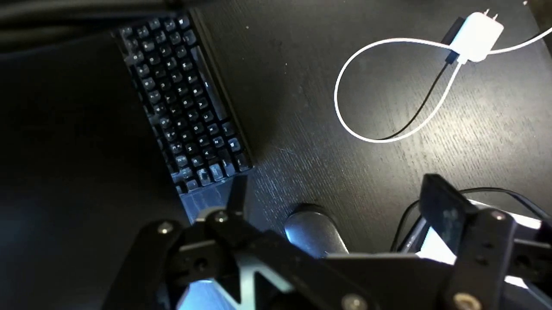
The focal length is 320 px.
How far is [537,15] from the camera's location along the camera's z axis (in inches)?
15.90

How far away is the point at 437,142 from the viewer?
438mm

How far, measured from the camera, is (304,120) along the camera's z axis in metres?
0.46

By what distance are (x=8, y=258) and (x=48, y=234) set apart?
0.08m

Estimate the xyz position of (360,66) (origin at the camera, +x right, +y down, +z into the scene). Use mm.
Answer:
(115, -124, 439)

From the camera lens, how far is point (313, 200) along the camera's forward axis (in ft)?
1.54

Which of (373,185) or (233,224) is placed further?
(373,185)

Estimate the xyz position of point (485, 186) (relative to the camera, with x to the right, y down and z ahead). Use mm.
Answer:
(288, 43, 438)

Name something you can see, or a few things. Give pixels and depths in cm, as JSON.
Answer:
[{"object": "white block-shaped charger", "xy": [477, 36], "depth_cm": 40.4}]

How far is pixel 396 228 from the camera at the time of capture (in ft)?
1.51

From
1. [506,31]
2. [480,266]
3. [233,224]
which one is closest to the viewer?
[480,266]

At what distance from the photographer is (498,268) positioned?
0.272ft

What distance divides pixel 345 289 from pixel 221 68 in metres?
0.43

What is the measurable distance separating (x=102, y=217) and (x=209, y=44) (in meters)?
0.29

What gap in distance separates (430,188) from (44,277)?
568mm

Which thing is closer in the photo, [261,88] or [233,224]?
[233,224]

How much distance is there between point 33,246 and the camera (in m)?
0.48

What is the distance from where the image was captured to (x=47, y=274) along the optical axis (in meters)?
0.48
